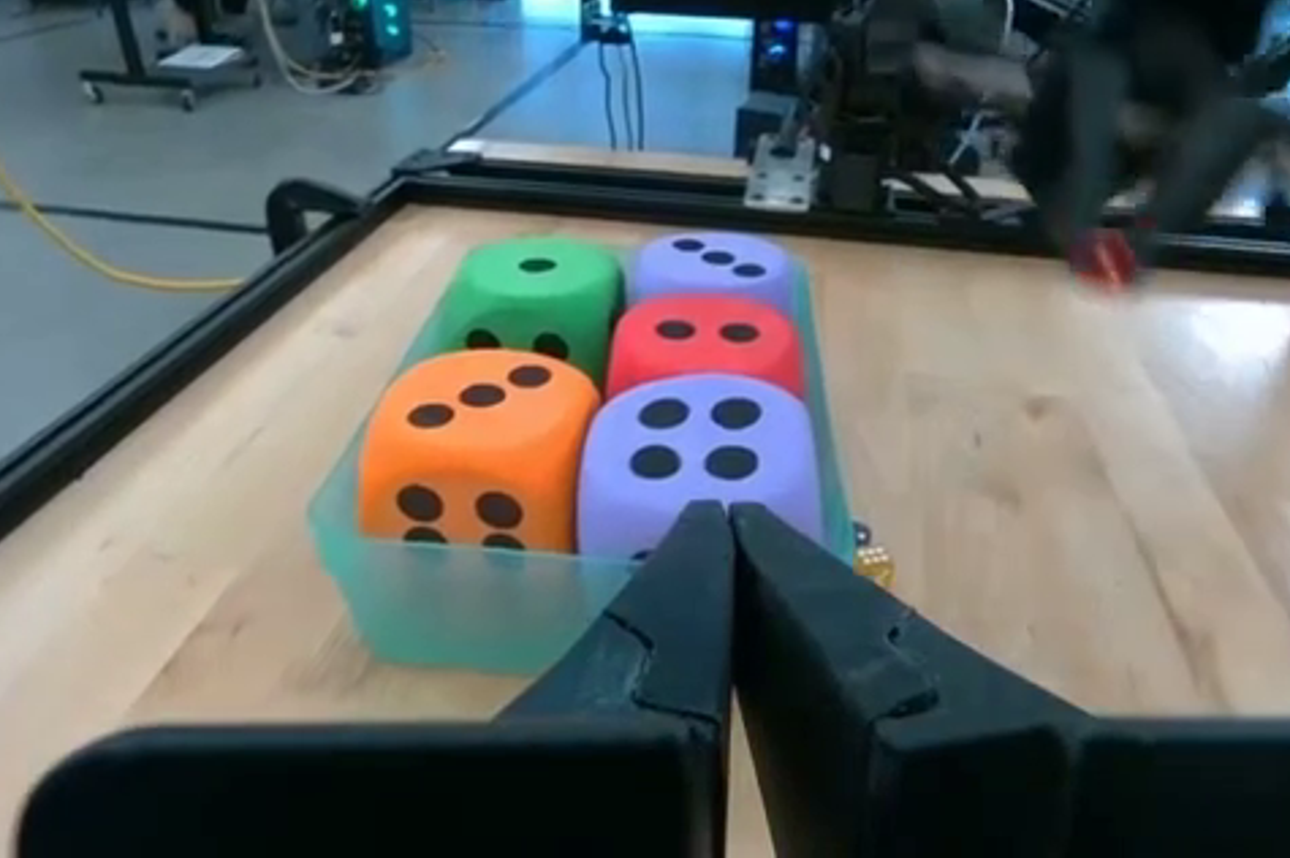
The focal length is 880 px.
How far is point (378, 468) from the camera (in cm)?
30.9
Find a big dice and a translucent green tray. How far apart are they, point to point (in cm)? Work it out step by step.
Big dice: pixel (685, 332), depth ~ 37.7 cm
Translucent green tray: pixel (476, 609), depth ~ 30.2 cm
Gap across the image ~ 12.5 cm
Depth gap = 37.7 - 30.2 = 7.5 cm
Straight-line distance = sqrt(gap across the image**2 + depth gap**2) = sqrt(12.5**2 + 7.5**2) = 14.6 cm
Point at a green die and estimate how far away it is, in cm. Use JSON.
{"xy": [536, 289], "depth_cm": 41.5}
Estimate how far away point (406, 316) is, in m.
0.562
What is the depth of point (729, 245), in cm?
46.6
